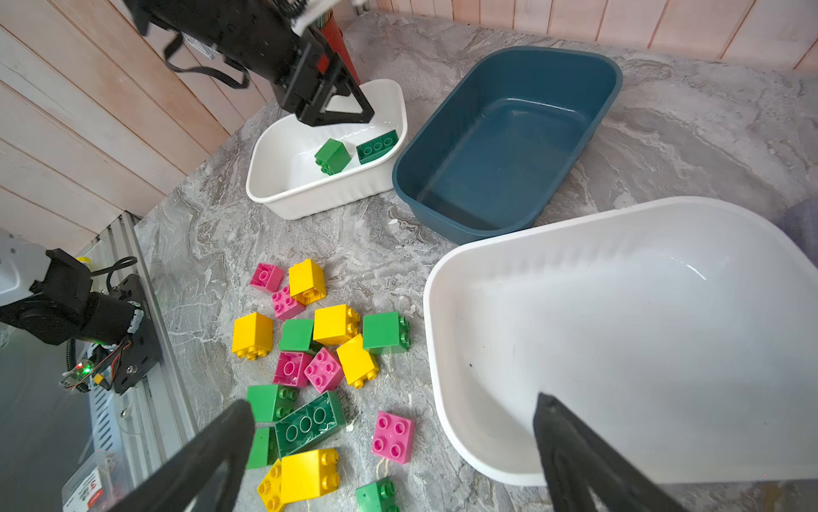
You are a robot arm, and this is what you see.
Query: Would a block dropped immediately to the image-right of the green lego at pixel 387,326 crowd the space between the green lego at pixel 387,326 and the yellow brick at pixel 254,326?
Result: no
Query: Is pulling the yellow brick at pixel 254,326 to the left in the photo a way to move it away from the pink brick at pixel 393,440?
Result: yes
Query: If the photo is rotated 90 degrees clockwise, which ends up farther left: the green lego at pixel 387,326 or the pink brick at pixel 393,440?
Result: the pink brick
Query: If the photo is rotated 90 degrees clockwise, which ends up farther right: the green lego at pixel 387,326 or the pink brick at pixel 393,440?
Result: the green lego
